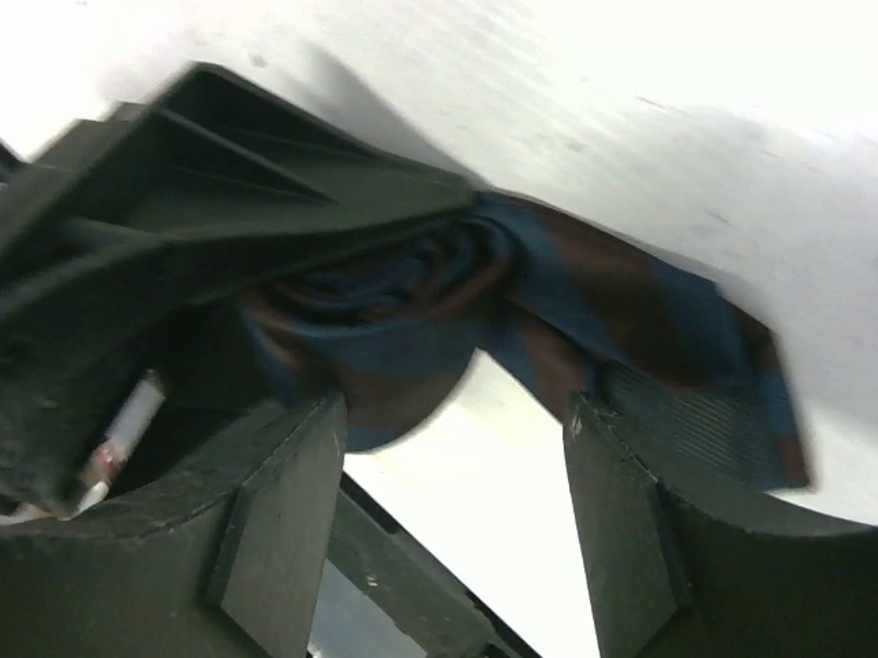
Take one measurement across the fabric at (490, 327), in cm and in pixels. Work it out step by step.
Physical size ~ 13.3 cm
Edge pixels: (241, 305), (777, 353)
Size in the image = sqrt((777 - 241)**2 + (353 - 305)**2) = 538 px
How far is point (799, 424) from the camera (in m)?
0.15
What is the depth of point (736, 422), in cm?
15.5
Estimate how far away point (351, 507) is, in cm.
39.7
